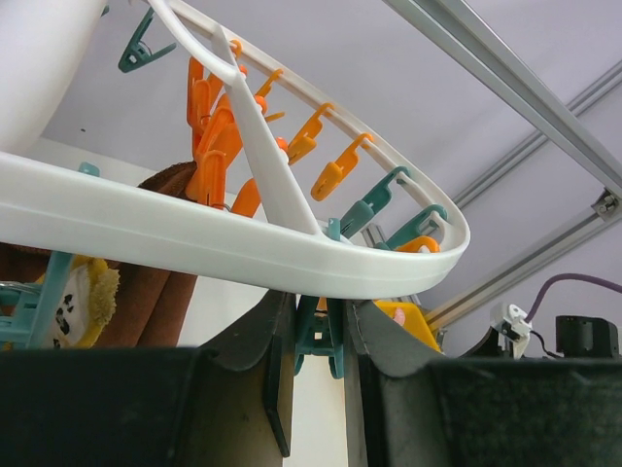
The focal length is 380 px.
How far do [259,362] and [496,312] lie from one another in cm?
56.1

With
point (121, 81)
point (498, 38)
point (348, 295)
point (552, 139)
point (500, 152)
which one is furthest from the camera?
point (500, 152)

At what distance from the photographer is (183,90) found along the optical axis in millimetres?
593

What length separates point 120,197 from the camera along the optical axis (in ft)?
0.246

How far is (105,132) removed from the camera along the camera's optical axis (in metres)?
0.613

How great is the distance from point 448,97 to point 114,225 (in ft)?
2.569

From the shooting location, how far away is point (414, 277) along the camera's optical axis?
121 millimetres

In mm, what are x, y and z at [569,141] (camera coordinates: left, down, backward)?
(-268, -98, -398)

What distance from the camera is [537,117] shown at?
0.354 metres

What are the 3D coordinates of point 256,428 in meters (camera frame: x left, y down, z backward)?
(0.010, 0.032, -0.062)

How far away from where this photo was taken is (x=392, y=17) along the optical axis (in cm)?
58.2

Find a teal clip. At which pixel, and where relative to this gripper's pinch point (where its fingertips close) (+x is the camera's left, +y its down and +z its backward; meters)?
(326, 336), offset (-0.003, 0.016, 0.018)

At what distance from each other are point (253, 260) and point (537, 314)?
2.940 ft

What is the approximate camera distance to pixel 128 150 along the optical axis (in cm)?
64.9

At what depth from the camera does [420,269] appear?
0.122m

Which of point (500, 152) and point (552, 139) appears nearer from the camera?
point (552, 139)

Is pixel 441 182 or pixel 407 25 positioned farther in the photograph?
pixel 441 182
